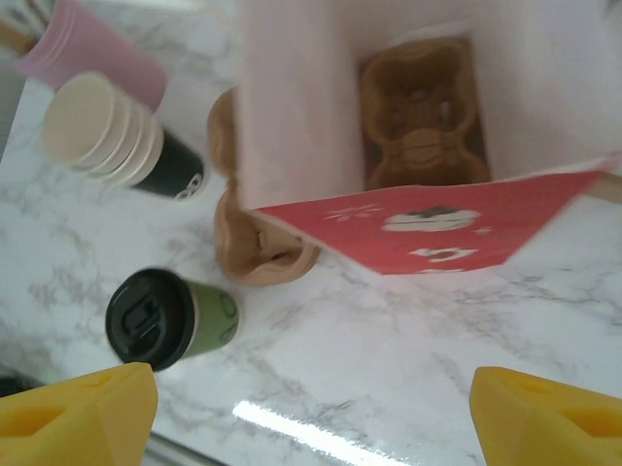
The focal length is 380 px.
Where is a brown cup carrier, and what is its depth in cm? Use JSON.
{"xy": [418, 86], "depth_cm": 38.2}
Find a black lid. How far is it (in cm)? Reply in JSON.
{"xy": [150, 313], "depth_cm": 30.7}
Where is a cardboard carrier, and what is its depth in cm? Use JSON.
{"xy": [418, 133], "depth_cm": 33.8}
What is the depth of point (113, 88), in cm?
33.1
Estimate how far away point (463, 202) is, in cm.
13.8
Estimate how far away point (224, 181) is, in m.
0.460
